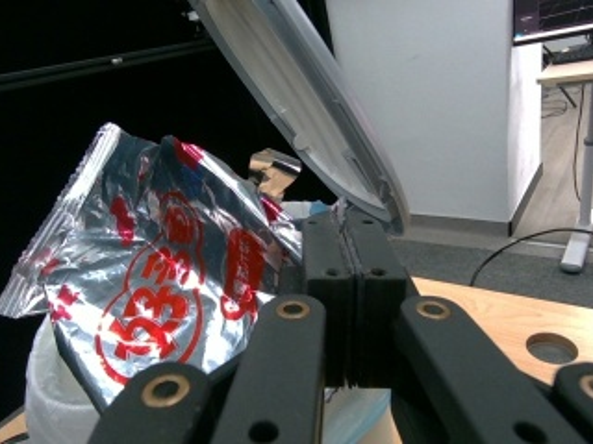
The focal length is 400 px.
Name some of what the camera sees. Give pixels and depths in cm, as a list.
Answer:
- foil bag (152, 278): 12.0 cm
- raised lid (299, 97): 25.0 cm

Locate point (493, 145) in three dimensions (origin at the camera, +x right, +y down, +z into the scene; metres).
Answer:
(0.857, -0.334, 1.726)

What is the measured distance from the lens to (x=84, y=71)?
1171 millimetres

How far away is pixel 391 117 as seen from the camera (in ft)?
6.287

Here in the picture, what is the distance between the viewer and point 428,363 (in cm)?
6.0

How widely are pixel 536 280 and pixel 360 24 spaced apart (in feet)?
4.302

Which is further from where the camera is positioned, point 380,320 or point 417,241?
point 417,241

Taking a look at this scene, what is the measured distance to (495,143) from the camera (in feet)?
5.634

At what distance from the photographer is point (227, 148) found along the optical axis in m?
1.642

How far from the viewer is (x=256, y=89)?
0.313 m

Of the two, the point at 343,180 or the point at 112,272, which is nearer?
the point at 112,272

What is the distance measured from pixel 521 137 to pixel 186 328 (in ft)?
6.909

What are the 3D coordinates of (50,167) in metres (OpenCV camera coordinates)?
(-0.691, -0.154, 1.141)

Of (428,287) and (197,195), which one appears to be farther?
(428,287)

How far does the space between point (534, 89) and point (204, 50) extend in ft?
5.196

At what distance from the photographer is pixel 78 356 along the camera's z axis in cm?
10.0

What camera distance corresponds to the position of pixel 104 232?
131 mm

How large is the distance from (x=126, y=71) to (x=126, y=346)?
1.370m
